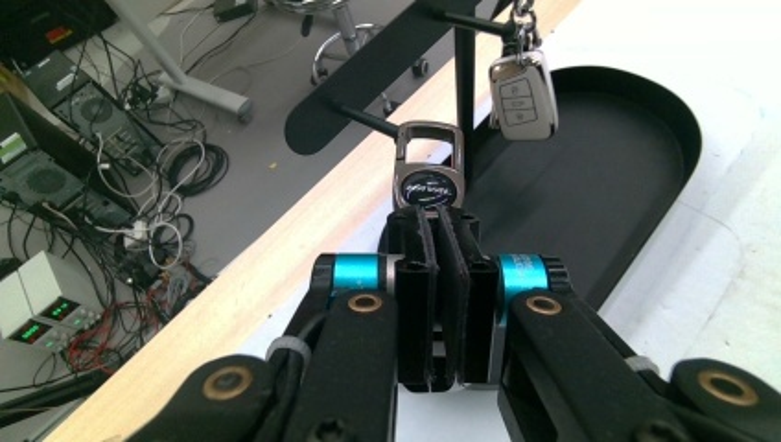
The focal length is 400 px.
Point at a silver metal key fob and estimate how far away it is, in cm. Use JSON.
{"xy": [518, 74], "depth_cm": 24.3}
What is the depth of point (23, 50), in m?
1.816
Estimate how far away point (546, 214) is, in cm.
31.9
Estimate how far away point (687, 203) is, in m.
0.300
